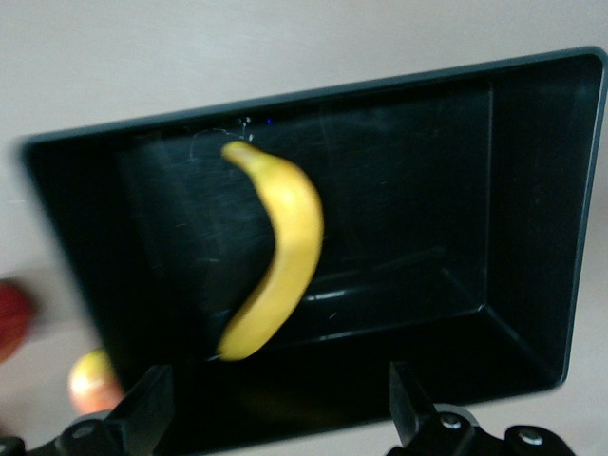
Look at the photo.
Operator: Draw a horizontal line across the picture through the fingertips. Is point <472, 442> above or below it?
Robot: below
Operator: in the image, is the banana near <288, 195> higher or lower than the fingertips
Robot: higher
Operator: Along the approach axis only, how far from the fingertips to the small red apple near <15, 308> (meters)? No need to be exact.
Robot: 0.14
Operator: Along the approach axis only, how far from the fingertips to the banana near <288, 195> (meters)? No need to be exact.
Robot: 0.12
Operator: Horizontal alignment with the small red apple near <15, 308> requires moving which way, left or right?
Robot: left
